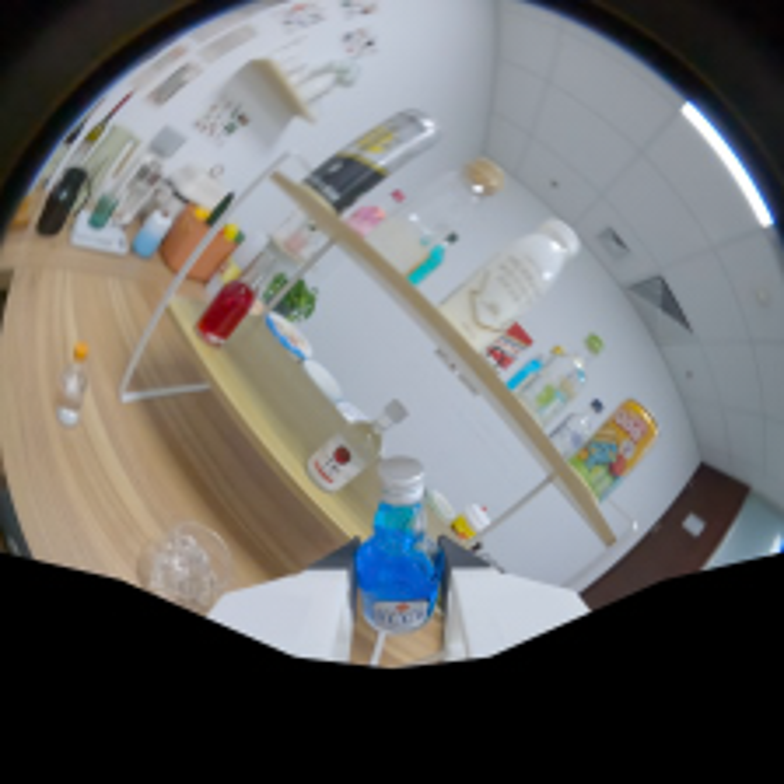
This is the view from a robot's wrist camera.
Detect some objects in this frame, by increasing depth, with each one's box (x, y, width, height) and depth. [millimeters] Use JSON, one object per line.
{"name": "clear glass cup", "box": [136, 522, 95, 94], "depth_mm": 184}
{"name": "orange snack canister", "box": [570, 399, 88, 101], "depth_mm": 202}
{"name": "wooden shelf", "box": [273, 172, 343, 374], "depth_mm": 205}
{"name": "white bottle", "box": [441, 220, 140, 130], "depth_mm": 211}
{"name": "black and silver bottle", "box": [304, 108, 137, 106], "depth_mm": 218}
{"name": "white bottle", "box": [308, 399, 98, 95], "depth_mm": 244}
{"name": "red liquid bottle", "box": [196, 259, 70, 87], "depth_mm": 250}
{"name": "white bottle", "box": [550, 399, 52, 59], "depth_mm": 309}
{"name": "green plant", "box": [262, 273, 56, 49], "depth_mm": 1403}

